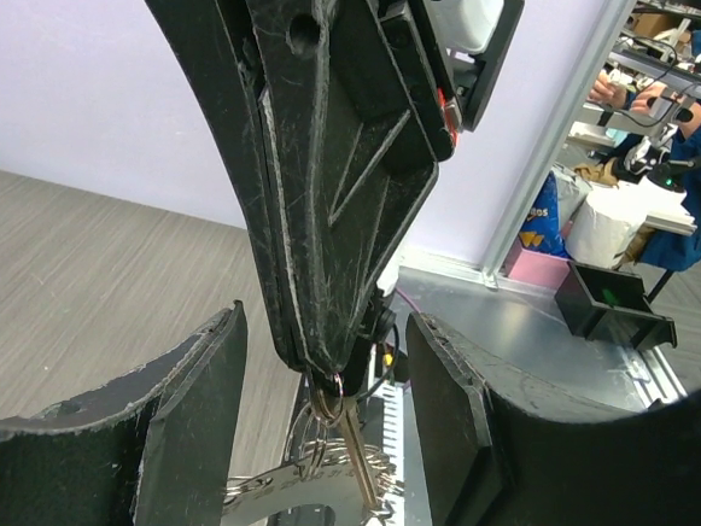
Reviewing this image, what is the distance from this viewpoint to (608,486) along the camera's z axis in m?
0.050

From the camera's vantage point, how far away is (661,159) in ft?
4.153

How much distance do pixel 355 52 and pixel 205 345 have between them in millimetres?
87

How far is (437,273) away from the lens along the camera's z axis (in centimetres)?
86.3

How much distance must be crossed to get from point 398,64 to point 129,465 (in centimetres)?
12.0

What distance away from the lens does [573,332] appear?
80.3 cm

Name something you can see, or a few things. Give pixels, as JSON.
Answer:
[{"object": "small key", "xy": [360, 459]}]

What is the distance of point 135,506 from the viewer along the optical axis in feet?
0.208

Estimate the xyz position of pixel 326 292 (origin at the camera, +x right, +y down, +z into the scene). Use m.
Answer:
(-0.006, 0.007, 0.115)

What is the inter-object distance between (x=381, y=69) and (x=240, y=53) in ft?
0.129

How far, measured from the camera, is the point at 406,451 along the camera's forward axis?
21.86 inches

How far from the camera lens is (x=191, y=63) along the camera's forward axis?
12.1 cm

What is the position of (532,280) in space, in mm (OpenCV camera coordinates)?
(339, 33, 886)

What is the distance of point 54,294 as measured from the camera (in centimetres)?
62.2

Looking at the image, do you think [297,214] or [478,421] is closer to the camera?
[478,421]

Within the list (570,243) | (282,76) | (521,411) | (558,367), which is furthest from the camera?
(570,243)

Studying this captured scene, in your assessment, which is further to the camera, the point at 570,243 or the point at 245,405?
the point at 570,243

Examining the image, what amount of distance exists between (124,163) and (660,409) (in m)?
0.904
